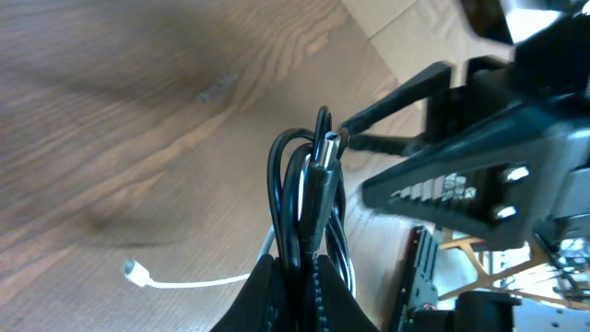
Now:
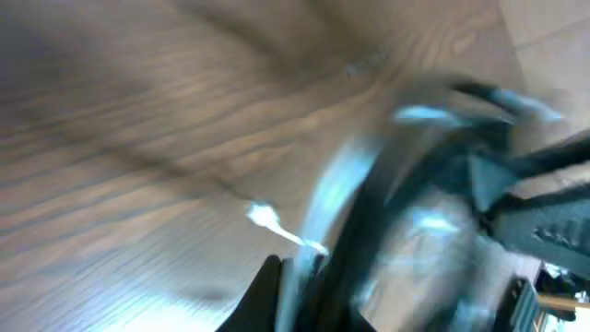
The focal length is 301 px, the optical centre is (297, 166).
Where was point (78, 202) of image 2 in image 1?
out of view
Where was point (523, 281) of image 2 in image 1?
[420, 228]
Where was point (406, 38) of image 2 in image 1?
[256, 55]
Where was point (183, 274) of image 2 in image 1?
[67, 319]
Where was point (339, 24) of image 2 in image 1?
[183, 59]
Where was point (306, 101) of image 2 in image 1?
[164, 134]
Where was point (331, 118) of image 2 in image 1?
[193, 142]
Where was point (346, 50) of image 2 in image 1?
[195, 80]
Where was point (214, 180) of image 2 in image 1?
[81, 227]
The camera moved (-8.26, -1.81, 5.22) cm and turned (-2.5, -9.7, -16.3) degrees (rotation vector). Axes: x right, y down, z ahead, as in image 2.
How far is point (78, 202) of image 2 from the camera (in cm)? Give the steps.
Same point in image 1: out of view, so can't triangulate
Depth by eye ≈ 18.4 cm
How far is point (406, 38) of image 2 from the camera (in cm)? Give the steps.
Same point in image 1: (256, 55)
Lens distortion: small
With the camera's turn undone = (256, 55) rotated by (2.5, 9.7, 16.3) degrees = (341, 40)
Disparity in x = 341 - 406 = -65 px
Pixels from centre = 341 - 297 = 44 px
Depth = (focal length * move right - pixels from centre * move ahead) / disparity = (301 * (-8.26) - 44 * 5.22) / (-65) = (-2486.26 - 229.68) / (-65) = -2715.94 / (-65) = 41.8 cm
